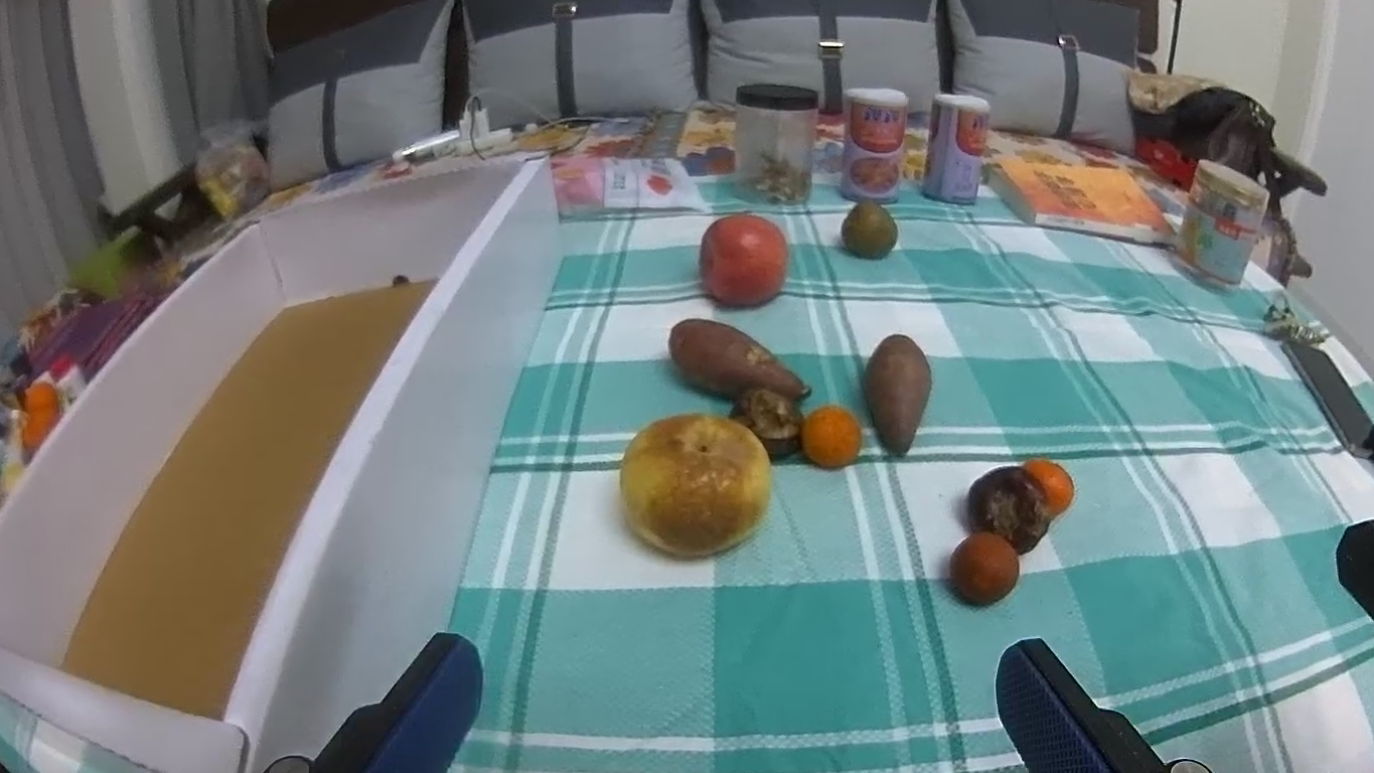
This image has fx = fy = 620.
- In a depth map where nearer surfaces are rendered brighter, which of the red apple or the big yellow fruit at [696, 476] would appear brighter?
- the big yellow fruit
- Does `assert z(the big yellow fruit at [696, 476]) <= z(the red apple)` pass, with z the distance along the camera's optical axis?
- yes
- Which side of the big yellow fruit at [696, 476], left or right, should a spoon go if it must sit between the big yellow fruit at [696, 476] and the dark fruit at [1004, 499] in the picture?
- right
- After a 90-degree counterclockwise rotation of the image, is the red apple positioned above or below the dark fruit at [1004, 499]?
- below
